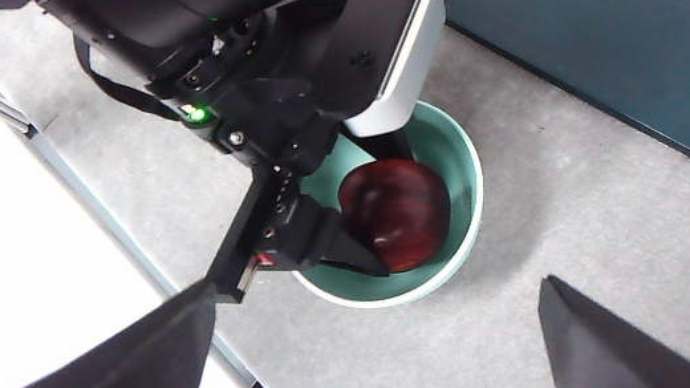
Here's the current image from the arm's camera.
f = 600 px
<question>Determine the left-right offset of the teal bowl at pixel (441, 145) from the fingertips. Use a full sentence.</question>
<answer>Centering the tool tip on the teal bowl at pixel (441, 145) calls for a sideways translation of 3.8 cm right.</answer>
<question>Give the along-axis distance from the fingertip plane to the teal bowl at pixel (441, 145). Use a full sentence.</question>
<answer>The teal bowl at pixel (441, 145) lies ahead of the gripper tips, along the gripper axis, by 22.7 cm.</answer>
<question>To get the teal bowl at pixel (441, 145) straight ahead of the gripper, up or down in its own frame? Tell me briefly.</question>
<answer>It's down.</answer>
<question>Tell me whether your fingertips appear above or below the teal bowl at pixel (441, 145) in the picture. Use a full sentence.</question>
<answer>In the picture, the fingertips are below the teal bowl at pixel (441, 145).</answer>
